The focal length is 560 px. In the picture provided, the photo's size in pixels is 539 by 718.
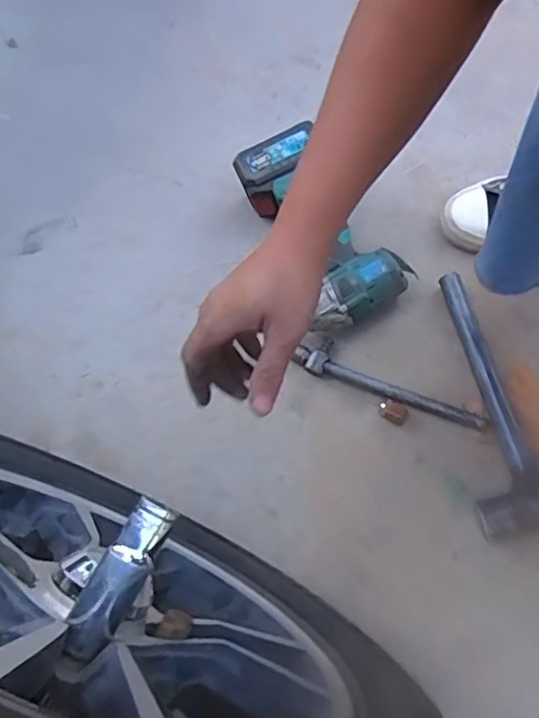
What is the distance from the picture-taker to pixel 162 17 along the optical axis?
3.171ft

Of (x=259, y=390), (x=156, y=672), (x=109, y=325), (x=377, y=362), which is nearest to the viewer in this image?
(x=156, y=672)

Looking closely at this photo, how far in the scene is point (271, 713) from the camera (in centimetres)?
31.6

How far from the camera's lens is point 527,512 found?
512mm

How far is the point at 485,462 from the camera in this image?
0.57 meters

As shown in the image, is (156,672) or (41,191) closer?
(156,672)

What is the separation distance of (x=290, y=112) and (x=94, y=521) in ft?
1.93

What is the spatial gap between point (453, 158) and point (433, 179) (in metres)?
0.04

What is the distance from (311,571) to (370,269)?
0.33m

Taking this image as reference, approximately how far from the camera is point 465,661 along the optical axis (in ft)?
1.69

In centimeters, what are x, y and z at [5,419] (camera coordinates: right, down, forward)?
(-29.2, 7.0, 71.9)

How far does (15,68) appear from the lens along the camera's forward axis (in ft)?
3.16

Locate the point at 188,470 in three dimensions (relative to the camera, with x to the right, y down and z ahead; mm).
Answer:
(-81, 126, 663)

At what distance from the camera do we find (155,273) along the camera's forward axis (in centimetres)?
75.8

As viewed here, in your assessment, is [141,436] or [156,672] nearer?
[156,672]

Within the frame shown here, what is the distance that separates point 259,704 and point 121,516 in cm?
22.3

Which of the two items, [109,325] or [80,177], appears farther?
[80,177]

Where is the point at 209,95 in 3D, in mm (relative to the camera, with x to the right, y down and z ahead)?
(-78, -410, 904)

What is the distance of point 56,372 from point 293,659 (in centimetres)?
48.3

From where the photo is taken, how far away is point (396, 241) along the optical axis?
0.71m

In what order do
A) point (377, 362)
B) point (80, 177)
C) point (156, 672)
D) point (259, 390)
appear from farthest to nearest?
point (80, 177), point (377, 362), point (259, 390), point (156, 672)

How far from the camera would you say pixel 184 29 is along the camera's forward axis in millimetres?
975

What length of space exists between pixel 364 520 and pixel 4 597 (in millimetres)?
359
